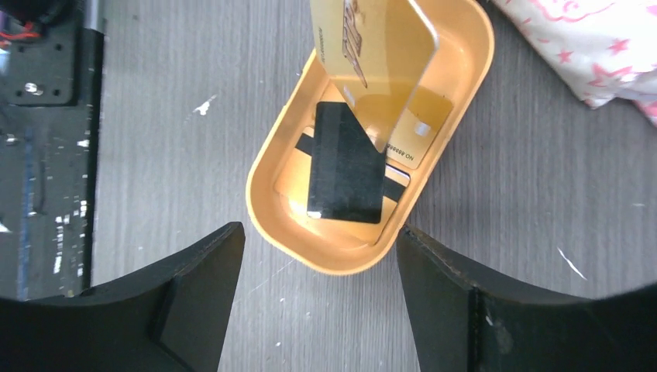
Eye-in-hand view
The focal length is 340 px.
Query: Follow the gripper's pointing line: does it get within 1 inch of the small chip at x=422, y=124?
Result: no
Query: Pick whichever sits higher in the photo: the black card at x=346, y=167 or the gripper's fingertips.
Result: the black card at x=346, y=167
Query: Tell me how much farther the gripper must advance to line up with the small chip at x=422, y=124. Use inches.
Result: 4.1
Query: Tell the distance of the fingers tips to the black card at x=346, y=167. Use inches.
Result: 4.0
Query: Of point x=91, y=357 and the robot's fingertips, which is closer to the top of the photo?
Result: the robot's fingertips
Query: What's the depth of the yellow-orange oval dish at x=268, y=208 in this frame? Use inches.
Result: 9.6
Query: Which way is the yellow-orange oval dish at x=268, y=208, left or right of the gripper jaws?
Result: left
